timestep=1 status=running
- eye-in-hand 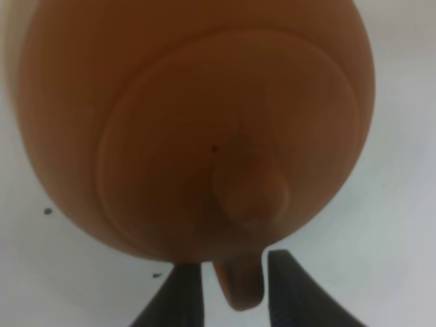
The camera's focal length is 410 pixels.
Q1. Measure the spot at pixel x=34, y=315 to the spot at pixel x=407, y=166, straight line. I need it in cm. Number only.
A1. 19.8

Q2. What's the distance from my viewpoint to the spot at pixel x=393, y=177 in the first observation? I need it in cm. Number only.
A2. 21.6

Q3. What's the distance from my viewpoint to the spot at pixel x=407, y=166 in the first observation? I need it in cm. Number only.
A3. 21.5

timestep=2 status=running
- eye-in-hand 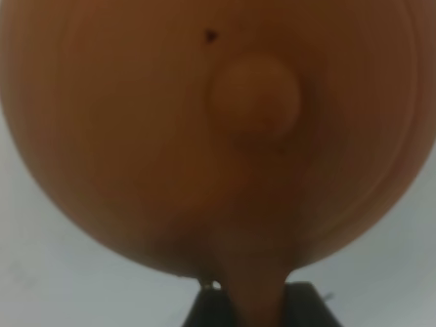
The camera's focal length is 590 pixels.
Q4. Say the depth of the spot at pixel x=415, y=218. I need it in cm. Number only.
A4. 29.0

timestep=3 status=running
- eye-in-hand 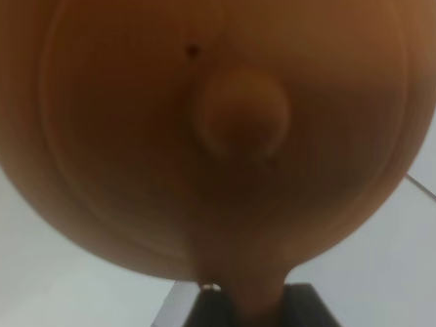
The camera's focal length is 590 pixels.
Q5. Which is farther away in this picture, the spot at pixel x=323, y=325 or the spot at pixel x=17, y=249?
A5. spot at pixel x=17, y=249

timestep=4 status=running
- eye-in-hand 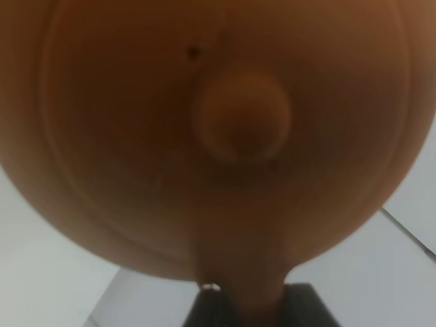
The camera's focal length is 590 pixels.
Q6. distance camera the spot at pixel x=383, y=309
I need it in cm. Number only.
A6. 50.2

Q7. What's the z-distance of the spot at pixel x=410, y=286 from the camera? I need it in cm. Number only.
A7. 48.3

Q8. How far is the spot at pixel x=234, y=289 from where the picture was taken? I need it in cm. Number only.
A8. 11.5

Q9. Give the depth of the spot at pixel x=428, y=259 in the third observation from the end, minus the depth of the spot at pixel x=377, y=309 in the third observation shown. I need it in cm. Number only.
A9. -23.4

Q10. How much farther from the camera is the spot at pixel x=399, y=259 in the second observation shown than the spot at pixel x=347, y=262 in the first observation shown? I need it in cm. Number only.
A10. 5.3

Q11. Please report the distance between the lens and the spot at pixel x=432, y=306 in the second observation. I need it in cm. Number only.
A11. 30.5

